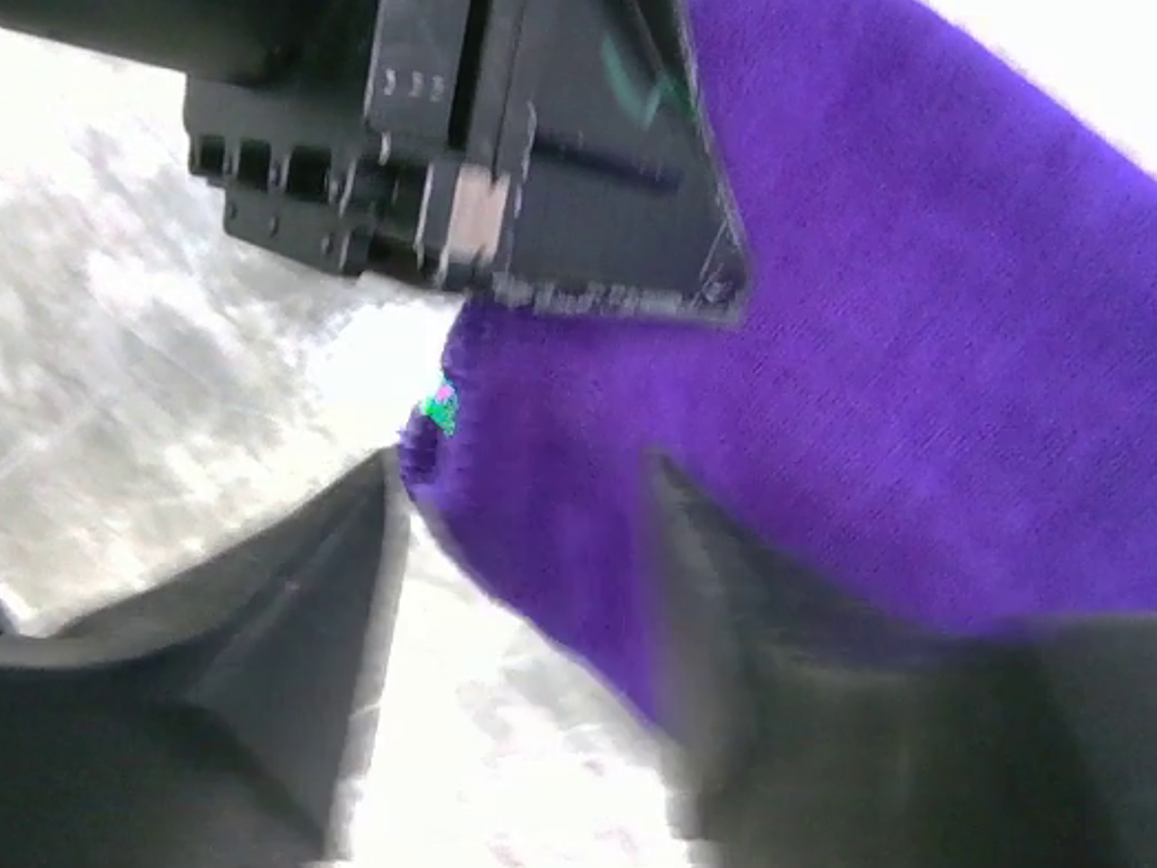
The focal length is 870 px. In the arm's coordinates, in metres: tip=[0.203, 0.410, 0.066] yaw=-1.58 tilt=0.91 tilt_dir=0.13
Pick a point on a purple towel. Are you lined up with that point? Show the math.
Purple towel: at (966, 403)
Going straight down, the gripper lands at: (552, 456)
Gap right in the picture ≈ 0.083 m
Gap up in the picture ≈ 0.012 m
Picture right, in the arm's axes = (cos(yaw), sin(yaw)) = (cos(-1.58), sin(-1.58)) = (-0.009, -1.000)
Picture up, in the arm's axes = (-sin(yaw), cos(yaw)) = (1.000, -0.009)
Move = gap right × picture right + gap up × picture up = 0.083 × (-0.009, -1.000) + 0.012 × (1.000, -0.009) = (0.011, -0.083) m
Target = tip + move = (0.203, 0.410) + (0.011, -0.083) = (0.214, 0.327) m
Distance to move = √(0.011² + (-0.083)²) = 0.084 m
Lined up (within 0.02 m)? 0.084 ≥ 0.02, so no
